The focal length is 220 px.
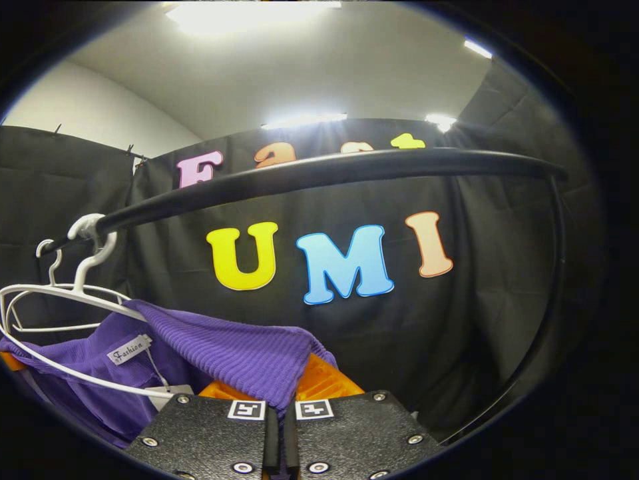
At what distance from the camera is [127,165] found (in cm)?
87.1

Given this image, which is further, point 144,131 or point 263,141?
point 144,131

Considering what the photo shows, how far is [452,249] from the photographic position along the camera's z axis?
0.83m

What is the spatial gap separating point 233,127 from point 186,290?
2768 mm

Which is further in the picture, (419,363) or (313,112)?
(313,112)

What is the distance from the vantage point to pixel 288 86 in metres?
1.88

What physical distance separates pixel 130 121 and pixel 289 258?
2064mm

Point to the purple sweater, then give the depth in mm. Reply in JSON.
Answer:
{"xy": [226, 350], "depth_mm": 94}

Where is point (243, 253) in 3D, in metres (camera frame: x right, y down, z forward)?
(-0.322, 0.066, 0.861)

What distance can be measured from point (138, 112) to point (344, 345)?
2689 millimetres

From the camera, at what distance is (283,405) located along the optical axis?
0.07 m

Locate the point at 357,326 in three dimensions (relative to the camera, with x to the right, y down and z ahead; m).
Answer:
(0.157, 0.371, 0.755)

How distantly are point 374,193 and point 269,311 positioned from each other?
0.72 m

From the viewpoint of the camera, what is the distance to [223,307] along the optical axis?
78.3 cm

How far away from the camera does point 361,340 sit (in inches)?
29.00

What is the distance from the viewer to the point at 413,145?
97.1 cm

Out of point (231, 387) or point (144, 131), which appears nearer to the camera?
point (231, 387)

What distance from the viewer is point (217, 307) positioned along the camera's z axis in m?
0.78
